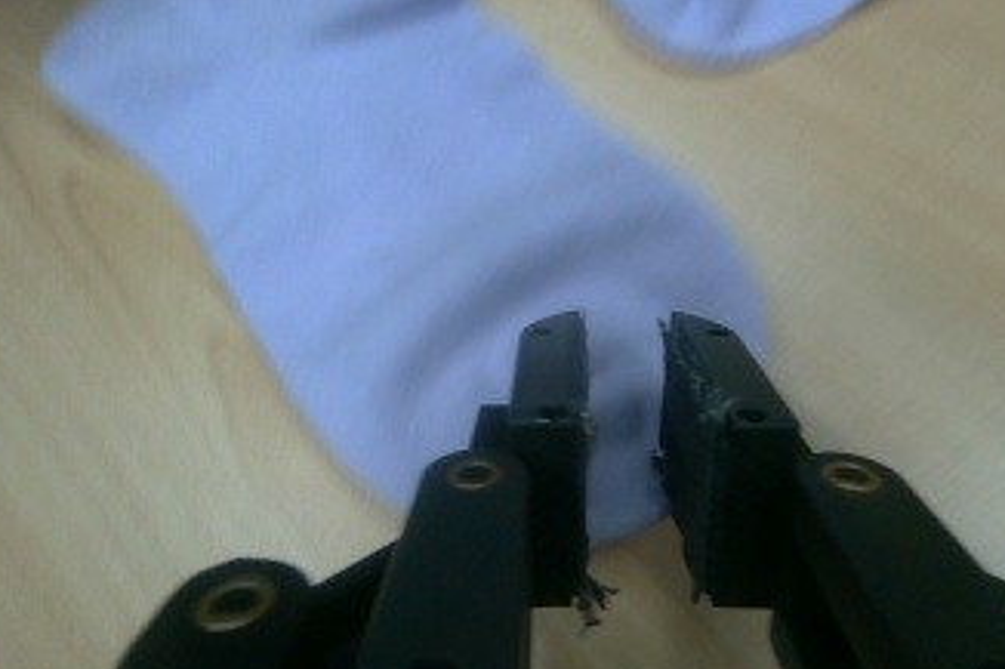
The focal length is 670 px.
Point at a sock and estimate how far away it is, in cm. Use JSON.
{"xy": [414, 235], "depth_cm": 13.6}
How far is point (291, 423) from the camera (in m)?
0.127
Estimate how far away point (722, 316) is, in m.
0.126
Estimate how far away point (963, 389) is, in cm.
12.0
